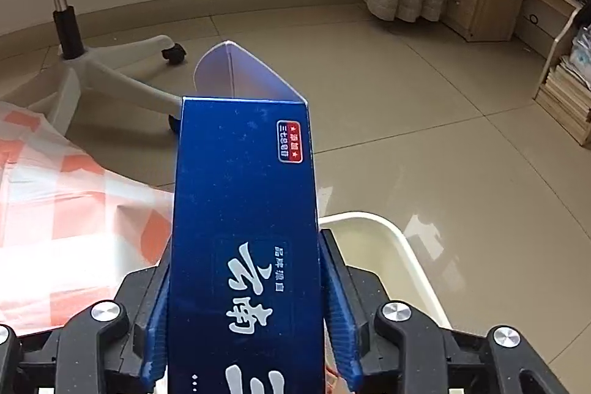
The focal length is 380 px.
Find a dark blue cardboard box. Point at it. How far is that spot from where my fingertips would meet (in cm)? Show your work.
Where the fingertips would meet: pixel (257, 252), depth ≈ 12.9 cm
Dark blue cardboard box: pixel (245, 282), depth ≈ 9.2 cm
Forward = object depth − fingertip depth = 9.2 − 12.9 = -3.7 cm
Right of the fingertips ≈ -0.3 cm
Down from the fingertips ≈ -0.2 cm
Total distance = √(forward² + right² + down²) = √((-3.7)² + (-0.3)² + (-0.2)²) = 3.7 cm
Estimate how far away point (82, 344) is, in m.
0.064
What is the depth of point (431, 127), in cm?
85.5
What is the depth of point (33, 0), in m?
1.069
